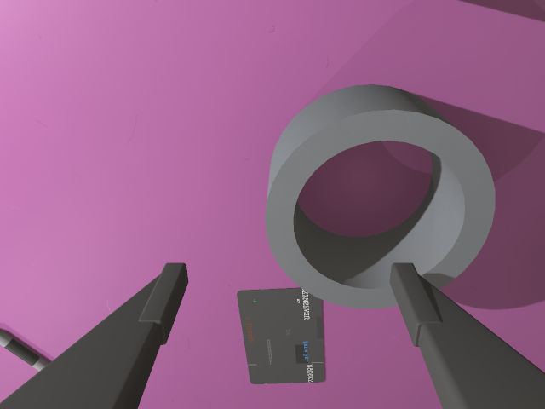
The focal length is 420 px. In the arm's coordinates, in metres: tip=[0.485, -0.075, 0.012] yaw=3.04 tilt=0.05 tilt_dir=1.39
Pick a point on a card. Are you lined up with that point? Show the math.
Card: at (282, 336)
Spot straight below the gripper: (288, 201)
Offset right in the picture ≈ -0.004 m
Offset up in the picture ≈ -0.126 m
Picture right, in the arm's axes = (cos(yaw), sin(yaw)) = (cos(3.04), sin(3.04)) = (-0.995, 0.101)
Picture up, in the arm's axes = (-sin(yaw), cos(yaw)) = (-0.101, -0.995)
Move = offset right × picture right + offset up × picture up = -0.004 × (-0.995, 0.101) + (-0.126) × (-0.101, -0.995) = (0.017, 0.125) m
New position = tip + move = (0.485, -0.075) + (0.017, 0.125) = (0.502, 0.050) m
Length of the move = √(0.017² + 0.125²) = 0.126 m
Lined up (within 0.02 m)? 0.126 ≥ 0.02, so no
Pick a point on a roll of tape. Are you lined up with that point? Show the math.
Roll of tape: at (416, 239)
Spot straight below the gripper: (288, 201)
Offset right in the picture ≈ 0.068 m
Offset up in the picture ≈ -0.036 m
Picture right, in the arm's axes = (cos(yaw), sin(yaw)) = (cos(3.04), sin(3.04)) = (-0.995, 0.101)
Picture up, in the arm's axes = (-sin(yaw), cos(yaw)) = (-0.101, -0.995)
Move = offset right × picture right + offset up × picture up = 0.068 × (-0.995, 0.101) + (-0.036) × (-0.101, -0.995) = (-0.064, 0.043) m
New position = tip + move = (0.485, -0.075) + (-0.064, 0.043) = (0.421, -0.032) m
Length of the move = √((-0.064)² + 0.043²) = 0.077 m
Lined up (within 0.02 m)? 0.077 ≥ 0.02, so no
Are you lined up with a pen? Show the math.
Pen: at (21, 352)
Spot straight below the gripper: (288, 201)
Offset right in the picture ≈ -0.186 m
Offset up in the picture ≈ -0.139 m
Picture right, in the arm's axes = (cos(yaw), sin(yaw)) = (cos(3.04), sin(3.04)) = (-0.995, 0.101)
Picture up, in the arm's axes = (-sin(yaw), cos(yaw)) = (-0.101, -0.995)
Move = offset right × picture right + offset up × picture up = -0.186 × (-0.995, 0.101) + (-0.139) × (-0.101, -0.995) = (0.199, 0.120) m
New position = tip + move = (0.485, -0.075) + (0.199, 0.120) = (0.684, 0.045) m
Length of the move = √(0.199² + 0.120²) = 0.232 m
Lined up (within 0.02 m)? 0.232 ≥ 0.02, so no
